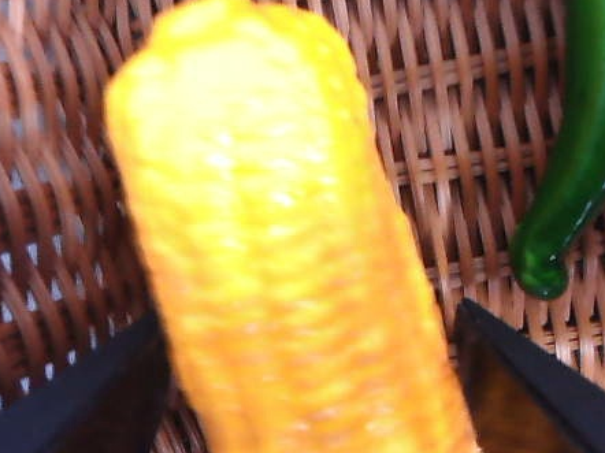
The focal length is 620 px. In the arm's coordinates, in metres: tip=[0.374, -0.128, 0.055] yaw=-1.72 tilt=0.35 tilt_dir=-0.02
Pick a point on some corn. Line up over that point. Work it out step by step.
Corn: at (279, 293)
Where the gripper would land: (321, 319)
Offset right in the picture ≈ -0.005 m
Offset up in the picture ≈ 0.011 m
Picture right, in the arm's axes = (cos(yaw), sin(yaw)) = (cos(-1.72), sin(-1.72)) = (-0.149, -0.989)
Picture up, in the arm's axes = (-sin(yaw), cos(yaw)) = (0.989, -0.149)
Move = offset right · picture right + offset up · picture up = -0.005 · (-0.149, -0.989) + 0.011 · (0.989, -0.149) = (0.012, 0.003) m
Goal = tip + move = (0.374, -0.128) + (0.012, 0.003) = (0.386, -0.125) m
Distance to move = √(0.012² + 0.003²) = 0.012 m
Lined up to begin with (within 0.02 m)? 0.012 < 0.02, so yes
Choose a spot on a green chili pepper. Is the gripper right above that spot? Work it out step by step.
Green chili pepper: at (602, 60)
Where the gripper would land: (321, 319)
Offset right in the picture ≈ 0.054 m
Offset up in the picture ≈ 0.051 m
Picture right, in the arm's axes = (cos(yaw), sin(yaw)) = (cos(-1.72), sin(-1.72)) = (-0.149, -0.989)
Picture up, in the arm's axes = (-sin(yaw), cos(yaw)) = (0.989, -0.149)
Move = offset right · picture right + offset up · picture up = 0.054 · (-0.149, -0.989) + 0.051 · (0.989, -0.149) = (0.042, -0.061) m
Goal = tip + move = (0.374, -0.128) + (0.042, -0.061) = (0.416, -0.189) m
Distance to move = √(0.042² + (-0.061)²) = 0.074 m
Lined up (within 0.02 m)? 0.074 ≥ 0.02, so no
